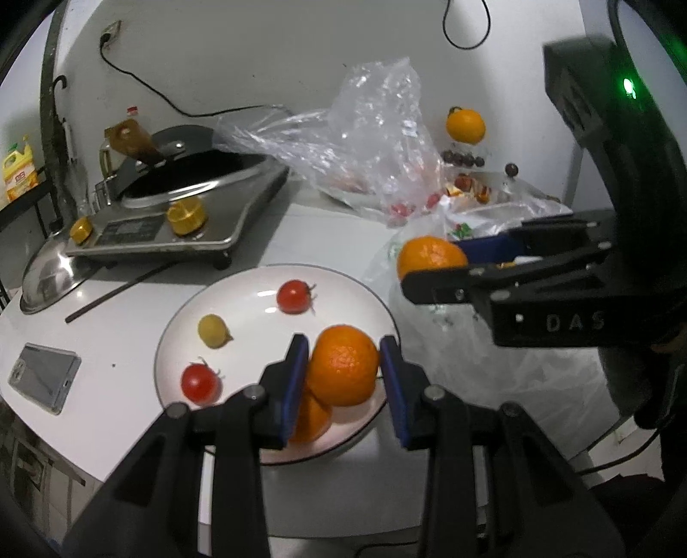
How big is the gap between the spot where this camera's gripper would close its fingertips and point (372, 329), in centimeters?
6.7

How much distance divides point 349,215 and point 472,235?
198 millimetres

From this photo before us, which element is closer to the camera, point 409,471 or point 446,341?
point 409,471

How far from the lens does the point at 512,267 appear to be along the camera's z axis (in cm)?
8.7

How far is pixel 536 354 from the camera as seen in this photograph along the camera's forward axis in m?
0.182

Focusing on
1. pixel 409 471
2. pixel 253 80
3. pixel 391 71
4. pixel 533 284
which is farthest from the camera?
pixel 253 80

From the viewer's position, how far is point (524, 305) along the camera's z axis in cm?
6.4

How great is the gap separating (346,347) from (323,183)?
13.65 inches

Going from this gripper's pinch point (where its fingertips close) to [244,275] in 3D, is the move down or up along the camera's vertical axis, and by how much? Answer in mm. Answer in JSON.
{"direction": "up", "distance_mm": 36}

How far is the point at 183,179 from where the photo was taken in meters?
0.308

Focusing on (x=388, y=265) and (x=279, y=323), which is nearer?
(x=279, y=323)

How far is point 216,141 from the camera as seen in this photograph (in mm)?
372

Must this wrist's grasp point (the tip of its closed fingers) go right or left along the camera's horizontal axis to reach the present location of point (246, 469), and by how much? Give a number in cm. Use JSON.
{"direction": "left", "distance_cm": 2.2}

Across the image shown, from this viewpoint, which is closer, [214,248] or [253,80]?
[214,248]

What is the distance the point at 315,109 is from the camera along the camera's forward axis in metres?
0.552

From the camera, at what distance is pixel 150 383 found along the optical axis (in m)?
0.160

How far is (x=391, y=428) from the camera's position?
145mm

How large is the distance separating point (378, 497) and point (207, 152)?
50.0 cm

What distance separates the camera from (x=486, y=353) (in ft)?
0.621

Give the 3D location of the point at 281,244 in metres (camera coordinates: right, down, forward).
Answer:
(-0.080, -0.044, 0.341)

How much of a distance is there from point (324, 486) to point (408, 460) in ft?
0.169

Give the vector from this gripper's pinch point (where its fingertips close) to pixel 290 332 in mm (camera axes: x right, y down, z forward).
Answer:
(-42, 10, 76)

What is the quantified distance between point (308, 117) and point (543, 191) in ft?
2.638

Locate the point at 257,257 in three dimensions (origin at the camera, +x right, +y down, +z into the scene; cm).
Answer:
(-10.4, -2.4, 31.4)

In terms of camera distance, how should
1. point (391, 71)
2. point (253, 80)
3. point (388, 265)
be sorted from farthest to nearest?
1. point (253, 80)
2. point (391, 71)
3. point (388, 265)

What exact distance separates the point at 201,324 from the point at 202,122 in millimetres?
611

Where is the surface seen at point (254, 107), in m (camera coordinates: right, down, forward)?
(-0.219, -0.426, 0.532)
